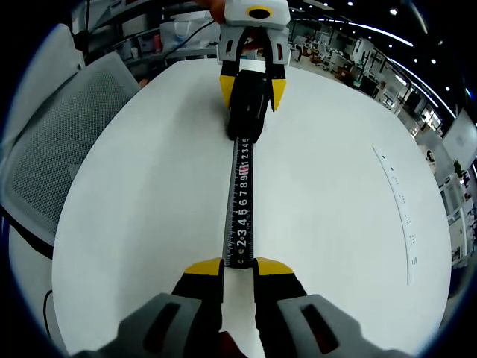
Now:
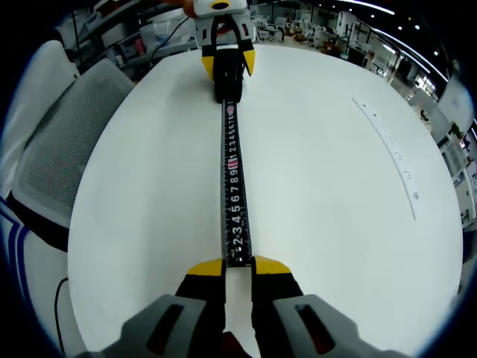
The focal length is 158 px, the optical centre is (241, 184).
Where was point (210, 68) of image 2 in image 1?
[228, 92]
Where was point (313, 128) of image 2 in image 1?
[335, 185]
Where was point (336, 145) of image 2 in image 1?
[355, 208]
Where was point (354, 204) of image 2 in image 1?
[360, 276]
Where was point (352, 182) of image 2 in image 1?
[364, 252]
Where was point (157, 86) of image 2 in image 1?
[165, 94]
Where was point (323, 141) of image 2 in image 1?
[343, 203]
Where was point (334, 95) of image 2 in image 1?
[356, 140]
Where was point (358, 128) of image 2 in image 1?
[377, 184]
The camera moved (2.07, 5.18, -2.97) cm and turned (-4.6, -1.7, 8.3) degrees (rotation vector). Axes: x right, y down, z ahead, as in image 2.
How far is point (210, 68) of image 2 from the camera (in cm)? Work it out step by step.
Match in image 1: (228, 92)
Lens distortion: too large to triangulate
Estimated depth ~ 20.4 cm
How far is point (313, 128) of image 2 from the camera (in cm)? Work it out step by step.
Match in image 1: (335, 185)
Lens distortion: too large to triangulate
Estimated depth ~ 20.7 cm
